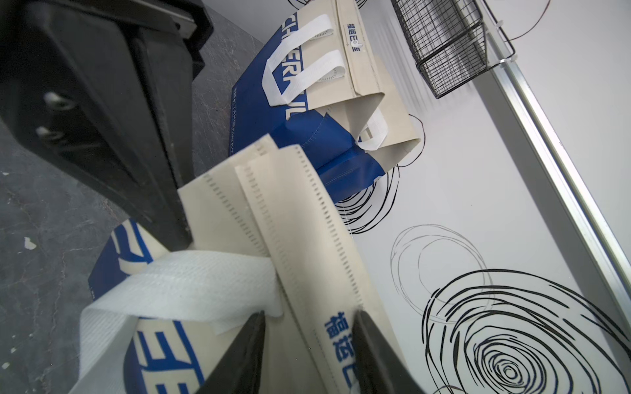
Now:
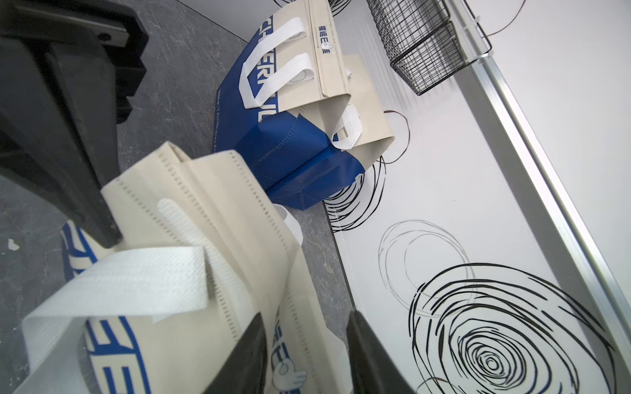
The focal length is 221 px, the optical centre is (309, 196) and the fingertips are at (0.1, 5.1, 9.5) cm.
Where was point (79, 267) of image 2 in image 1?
[132, 272]
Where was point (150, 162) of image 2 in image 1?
[247, 156]
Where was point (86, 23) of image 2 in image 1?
[163, 11]
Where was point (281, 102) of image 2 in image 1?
[311, 99]
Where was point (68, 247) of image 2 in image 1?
[120, 250]
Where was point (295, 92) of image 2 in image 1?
[325, 90]
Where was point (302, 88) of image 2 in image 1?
[332, 86]
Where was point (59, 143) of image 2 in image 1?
[146, 137]
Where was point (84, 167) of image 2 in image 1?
[165, 165]
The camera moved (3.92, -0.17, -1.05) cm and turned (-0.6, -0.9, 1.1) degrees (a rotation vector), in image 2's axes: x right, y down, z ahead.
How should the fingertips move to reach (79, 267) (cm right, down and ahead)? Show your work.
Match in image 1: (132, 272)
Lens distortion: small
With the camera's turn undone = (132, 272) rotated by (0.6, 0.9, -1.1) degrees = (140, 272)
Shift in x = 140 - 79 = 61 px
Pixels from centre = 140 - 309 = -169 px
Depth = (focal length × move right - pixels from centre × move ahead) / shift = (221 × 3.92 - (-169) × (-1.05)) / 61 = (866.32 - 177.45) / 61 = 688.87 / 61 = 11.3 cm
Right of the camera ≈ -11.8 cm
Down from the camera ≈ 3.4 cm
From the fingertips = (right, down, depth) - fingertips = (-11.8, 3.4, 11.3) - (0.1, 5.1, 9.5) = (-11.9, -1.7, 1.8) cm
Is that point where the fingertips would close? no
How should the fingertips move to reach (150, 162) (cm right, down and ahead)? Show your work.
Match in image 1: (247, 156)
Lens distortion: small
With the camera's turn undone = (247, 156) rotated by (0.6, 0.9, -1.1) degrees = (250, 155)
Shift in x = 250 - 150 = 100 px
Pixels from centre = 250 - 309 = -59 px
Depth = (focal length × move right - pixels from centre × move ahead) / shift = (221 × 3.92 - (-59) × (-1.05)) / 100 = (866.32 - 61.95) / 100 = 804.37 / 100 = 8.0 cm
Right of the camera = (x - centre x) × depth / focal length = (150 - 309) × 8.0 / 221 = -5.8 cm
Down from the camera = (y - centre y) × depth / focal length = (162 - 196) × 8.0 / 221 = -1.2 cm
From the fingertips = (right, down, depth) - fingertips = (-5.8, -1.2, 8.0) - (0.1, 5.1, 9.5) = (-5.9, -6.3, -1.5) cm
Is that point where the fingertips would close? no
